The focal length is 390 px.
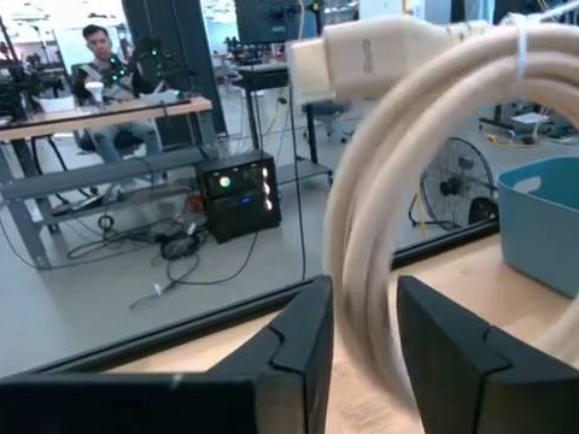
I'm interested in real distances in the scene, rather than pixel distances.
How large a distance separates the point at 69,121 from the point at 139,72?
0.58 meters

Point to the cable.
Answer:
[480, 157]

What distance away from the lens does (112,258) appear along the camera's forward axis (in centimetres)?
268.8

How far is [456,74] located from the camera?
98 millimetres

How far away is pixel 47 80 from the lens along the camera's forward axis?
2897 millimetres

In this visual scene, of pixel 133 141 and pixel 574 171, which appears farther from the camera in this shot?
pixel 133 141

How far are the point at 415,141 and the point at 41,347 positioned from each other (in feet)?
7.41

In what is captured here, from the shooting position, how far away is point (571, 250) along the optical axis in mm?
409

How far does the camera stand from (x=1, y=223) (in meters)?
3.46

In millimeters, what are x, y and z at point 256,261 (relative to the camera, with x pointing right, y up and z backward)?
(-198, -270, -2428)

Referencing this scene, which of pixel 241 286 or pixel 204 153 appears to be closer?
pixel 241 286

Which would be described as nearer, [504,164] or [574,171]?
[574,171]

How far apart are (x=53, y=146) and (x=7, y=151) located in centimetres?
40.1

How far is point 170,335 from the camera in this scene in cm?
45.7

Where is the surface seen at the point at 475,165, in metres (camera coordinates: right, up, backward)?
(1.078, 0.297, -2.170)

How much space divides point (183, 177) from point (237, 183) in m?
0.56

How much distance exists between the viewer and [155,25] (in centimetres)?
386.5

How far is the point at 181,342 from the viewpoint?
0.46m
